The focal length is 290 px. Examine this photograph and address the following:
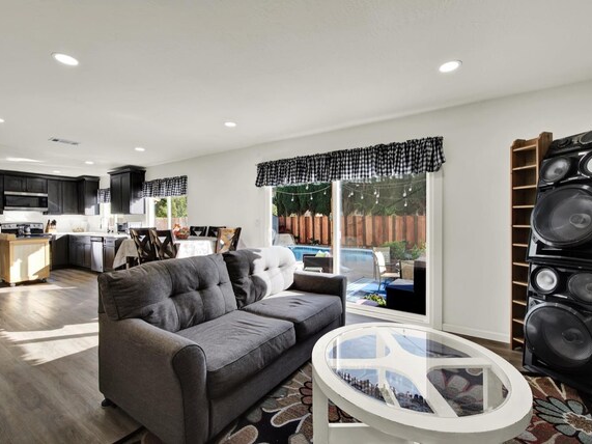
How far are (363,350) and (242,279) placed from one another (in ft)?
4.00

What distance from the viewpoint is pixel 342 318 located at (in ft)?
9.42

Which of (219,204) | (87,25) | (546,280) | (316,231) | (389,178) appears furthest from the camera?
(219,204)

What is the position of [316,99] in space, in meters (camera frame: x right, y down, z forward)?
(0.20, -1.19, 2.85)

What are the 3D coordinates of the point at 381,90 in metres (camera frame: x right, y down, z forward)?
(0.77, -1.18, 2.66)

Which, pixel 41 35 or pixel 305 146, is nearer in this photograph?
pixel 41 35

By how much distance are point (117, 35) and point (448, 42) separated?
6.91ft

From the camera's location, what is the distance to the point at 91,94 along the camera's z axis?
2704mm

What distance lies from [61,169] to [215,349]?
7.13 meters

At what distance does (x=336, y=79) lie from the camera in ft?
7.99

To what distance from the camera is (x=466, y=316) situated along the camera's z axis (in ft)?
9.71

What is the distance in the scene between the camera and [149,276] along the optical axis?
1868 millimetres

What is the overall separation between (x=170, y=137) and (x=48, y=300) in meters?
2.94

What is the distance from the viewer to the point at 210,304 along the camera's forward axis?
7.07 feet

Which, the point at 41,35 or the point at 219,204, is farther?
the point at 219,204

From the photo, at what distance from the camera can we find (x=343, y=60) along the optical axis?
2144mm

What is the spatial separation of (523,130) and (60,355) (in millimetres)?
4562

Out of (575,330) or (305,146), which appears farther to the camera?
(305,146)

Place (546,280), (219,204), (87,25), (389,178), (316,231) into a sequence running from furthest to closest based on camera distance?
(219,204) > (316,231) > (389,178) > (546,280) > (87,25)

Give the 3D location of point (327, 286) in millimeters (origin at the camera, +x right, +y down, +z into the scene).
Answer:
(310, 645, 2923)

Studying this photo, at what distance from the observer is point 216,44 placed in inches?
76.2

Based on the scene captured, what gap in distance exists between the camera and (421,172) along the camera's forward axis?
3138mm

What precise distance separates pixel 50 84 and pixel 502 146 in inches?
159
